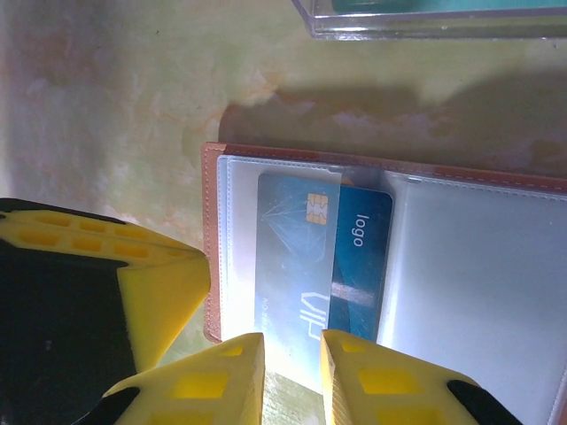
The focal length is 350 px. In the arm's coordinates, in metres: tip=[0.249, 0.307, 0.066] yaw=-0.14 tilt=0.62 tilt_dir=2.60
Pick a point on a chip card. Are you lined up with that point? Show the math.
Chip card: pixel (297, 265)
Where the gripper would land if lowered vertically: (351, 294)
Gap right in the image: about -0.022 m
Gap up in the image: about 0.007 m
Image right, in the arm's axes = (cos(yaw), sin(yaw)) = (cos(-0.14), sin(-0.14)) = (0.990, -0.140)
Image up, in the arm's axes = (-sin(yaw), cos(yaw)) = (0.140, 0.990)
Move = gap right * image right + gap up * image up = -0.022 * (0.990, -0.140) + 0.007 * (0.140, 0.990) = (-0.021, 0.010) m
Goal = tip + move = (0.249, 0.307) + (-0.021, 0.010) = (0.228, 0.317) m
Length of the move = sqrt((-0.021)^2 + 0.010^2) = 0.023 m
Lined up (within 0.02 m)? 0.023 >= 0.02, so no
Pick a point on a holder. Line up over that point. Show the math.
Holder: pixel (424, 22)
Where the gripper would land if lowered vertically: (351, 294)
Gap right in the image: about 0.020 m
Gap up in the image: about 0.090 m
Image right, in the arm's axes = (cos(yaw), sin(yaw)) = (cos(-0.14), sin(-0.14)) = (0.990, -0.140)
Image up, in the arm's axes = (-sin(yaw), cos(yaw)) = (0.140, 0.990)
Move = gap right * image right + gap up * image up = 0.020 * (0.990, -0.140) + 0.090 * (0.140, 0.990) = (0.032, 0.086) m
Goal = tip + move = (0.249, 0.307) + (0.032, 0.086) = (0.281, 0.393) m
Length of the move = sqrt(0.032^2 + 0.086^2) = 0.092 m
Already lined up (within 0.02 m)? 0.092 >= 0.02, so no
